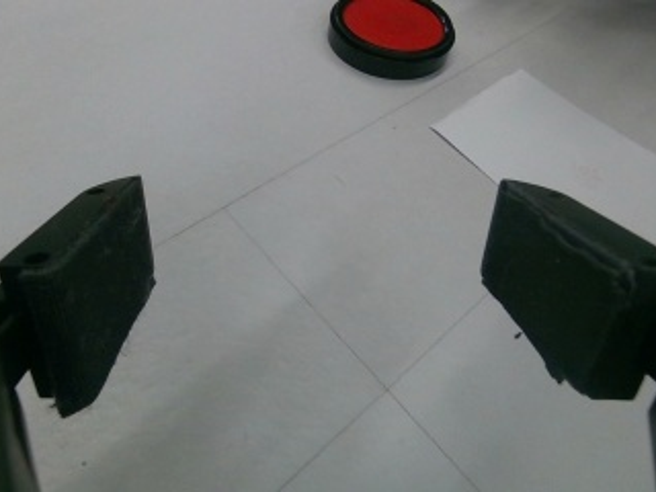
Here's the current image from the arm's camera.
**Question:** Estimate the distance that separates the point at <638, 333> and the point at <83, 316>.
Options: 0.046 m | 0.090 m
**Answer:** 0.090 m

**Question:** I need to know which is nearer the camera, the point at <50, 423> or the point at <638, 333>.
Options: the point at <50, 423> | the point at <638, 333>
**Answer:** the point at <638, 333>

**Question:** How far off is the point at <464, 72> from the point at <630, 314>?
Options: 0.570 m | 0.344 m | 0.208 m
**Answer:** 0.208 m

